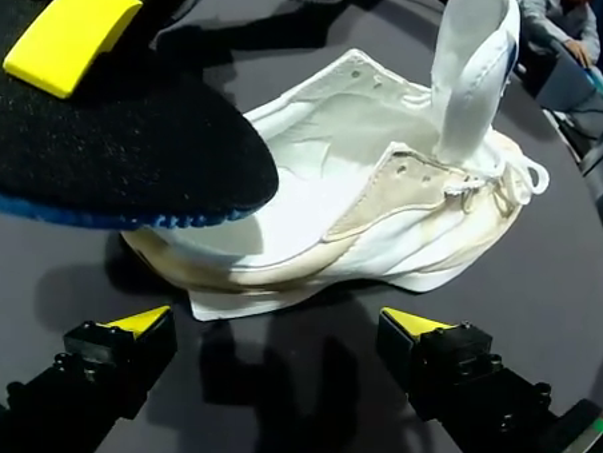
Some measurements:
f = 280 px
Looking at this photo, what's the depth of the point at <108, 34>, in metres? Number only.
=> 0.046
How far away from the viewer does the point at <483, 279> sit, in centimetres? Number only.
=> 19.0
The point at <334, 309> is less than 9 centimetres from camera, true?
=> No
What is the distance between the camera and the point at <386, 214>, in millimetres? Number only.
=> 109
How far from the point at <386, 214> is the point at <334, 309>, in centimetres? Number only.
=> 9.5
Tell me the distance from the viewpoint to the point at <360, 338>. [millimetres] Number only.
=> 174
